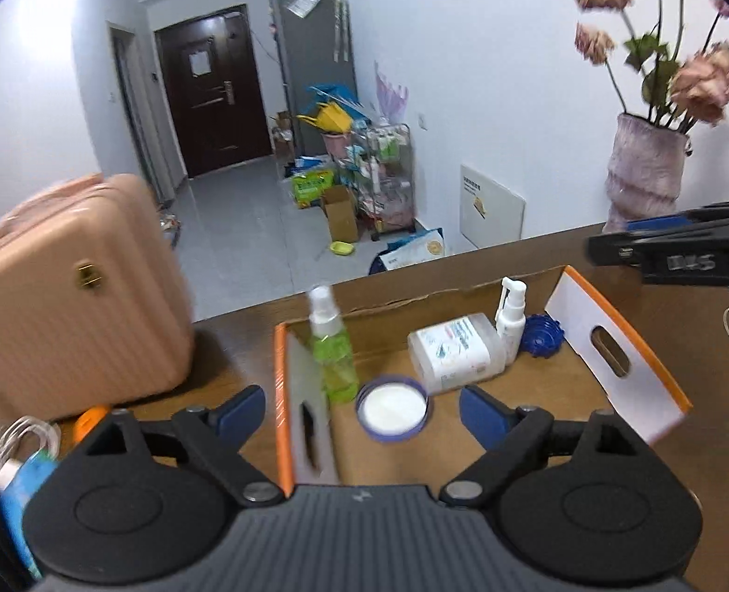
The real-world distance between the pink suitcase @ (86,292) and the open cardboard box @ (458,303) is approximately 37 cm.
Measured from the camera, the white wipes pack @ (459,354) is 31 cm away.
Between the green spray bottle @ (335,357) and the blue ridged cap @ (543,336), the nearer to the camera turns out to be the green spray bottle.
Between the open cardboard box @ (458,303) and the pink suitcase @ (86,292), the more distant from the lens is the open cardboard box.
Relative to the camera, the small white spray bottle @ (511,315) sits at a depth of 31 cm.
